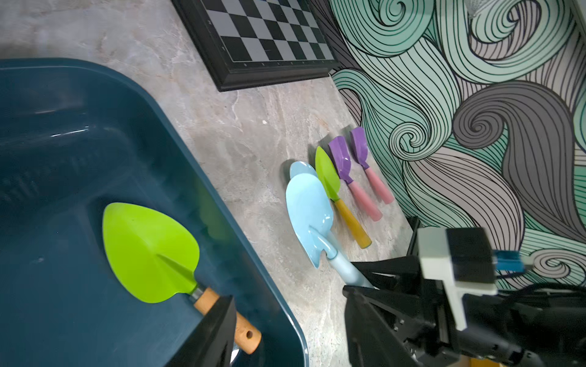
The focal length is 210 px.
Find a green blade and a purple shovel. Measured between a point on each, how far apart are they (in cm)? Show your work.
Green blade: pixel (328, 177), depth ≈ 41.9 cm
Purple shovel: pixel (359, 135), depth ≈ 52.6 cm
Offset across the image ≈ 14.4 cm
Depth offset = 52.6 - 41.9 = 10.7 cm
Straight-line distance = sqrt(offset across the image^2 + depth offset^2) = sqrt(14.4^2 + 10.7^2) = 17.9 cm
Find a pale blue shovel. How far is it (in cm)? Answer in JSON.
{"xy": [310, 210], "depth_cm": 22.0}
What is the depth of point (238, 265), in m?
0.229
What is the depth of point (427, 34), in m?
0.477
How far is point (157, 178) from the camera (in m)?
0.227
